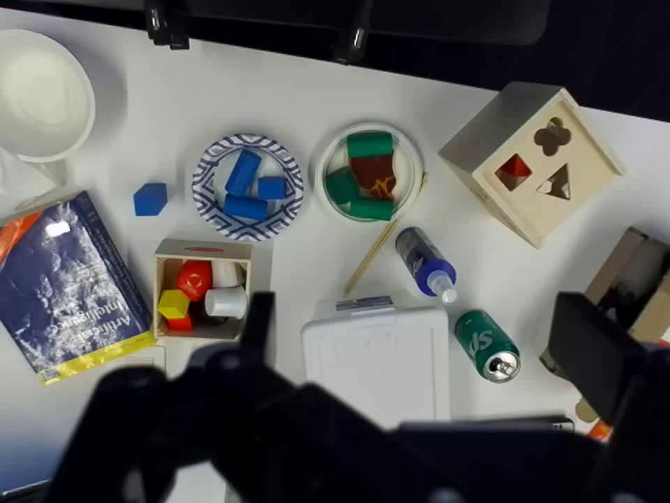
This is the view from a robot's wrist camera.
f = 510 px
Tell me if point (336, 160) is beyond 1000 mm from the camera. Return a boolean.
False
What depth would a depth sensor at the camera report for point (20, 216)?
About 694 mm.
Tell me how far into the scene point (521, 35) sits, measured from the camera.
About 673 mm.
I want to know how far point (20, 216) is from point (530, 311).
About 802 mm.
